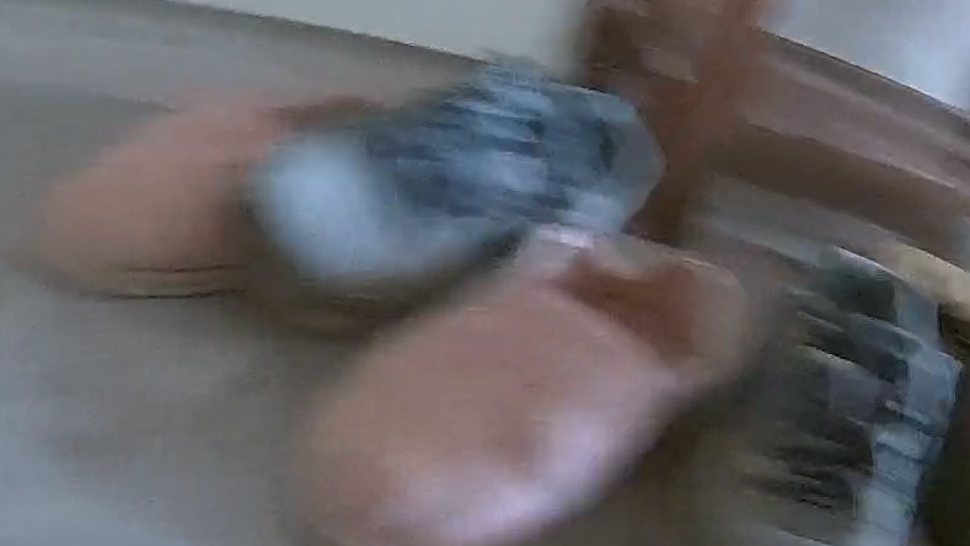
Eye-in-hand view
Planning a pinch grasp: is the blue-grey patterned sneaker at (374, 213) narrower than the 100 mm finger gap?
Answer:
Yep
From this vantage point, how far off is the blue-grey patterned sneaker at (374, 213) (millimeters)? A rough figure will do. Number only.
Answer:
365
